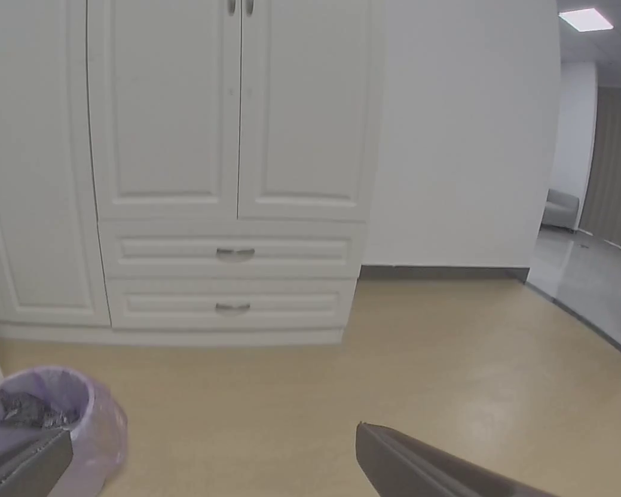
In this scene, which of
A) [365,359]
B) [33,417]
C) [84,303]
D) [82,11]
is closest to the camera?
[33,417]

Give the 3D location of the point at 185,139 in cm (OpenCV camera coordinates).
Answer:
(-30.7, -29.1, 74.0)

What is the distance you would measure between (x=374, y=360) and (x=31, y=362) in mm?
1155

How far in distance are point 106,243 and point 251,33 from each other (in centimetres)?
69.8

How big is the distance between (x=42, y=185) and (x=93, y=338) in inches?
21.05

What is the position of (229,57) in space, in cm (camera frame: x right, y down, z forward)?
(-17.4, -49.1, 71.1)

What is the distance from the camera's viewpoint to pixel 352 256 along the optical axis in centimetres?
99.3

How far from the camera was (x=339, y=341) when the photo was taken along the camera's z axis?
1109 millimetres

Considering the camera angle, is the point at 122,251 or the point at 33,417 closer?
the point at 33,417

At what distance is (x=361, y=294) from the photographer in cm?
155.0

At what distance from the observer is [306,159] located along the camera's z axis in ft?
2.818

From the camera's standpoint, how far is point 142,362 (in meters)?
0.819

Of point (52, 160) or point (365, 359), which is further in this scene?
point (365, 359)

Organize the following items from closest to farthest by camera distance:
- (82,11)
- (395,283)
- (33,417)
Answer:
(33,417) → (82,11) → (395,283)

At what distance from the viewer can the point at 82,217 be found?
70.4 cm

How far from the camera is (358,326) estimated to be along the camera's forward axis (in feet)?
4.134

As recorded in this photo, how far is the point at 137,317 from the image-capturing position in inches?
33.44

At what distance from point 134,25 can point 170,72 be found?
159 mm

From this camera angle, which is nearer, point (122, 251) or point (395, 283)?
point (122, 251)

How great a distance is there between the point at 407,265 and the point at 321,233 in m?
0.979

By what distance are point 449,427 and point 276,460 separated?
51.0 cm

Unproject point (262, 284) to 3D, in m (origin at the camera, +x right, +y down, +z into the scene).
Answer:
(-0.143, 0.108, 0.936)

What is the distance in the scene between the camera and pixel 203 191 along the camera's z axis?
79.6 cm
